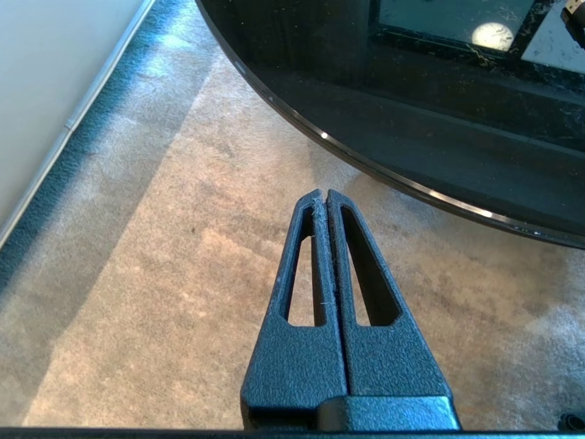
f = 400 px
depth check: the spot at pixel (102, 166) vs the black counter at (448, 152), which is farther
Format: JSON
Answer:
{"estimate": "spot at pixel (102, 166)"}
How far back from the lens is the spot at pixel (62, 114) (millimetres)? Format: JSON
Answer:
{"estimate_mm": 692}
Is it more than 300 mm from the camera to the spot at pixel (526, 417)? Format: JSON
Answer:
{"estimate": true}
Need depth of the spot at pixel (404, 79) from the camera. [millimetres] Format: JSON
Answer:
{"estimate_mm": 318}
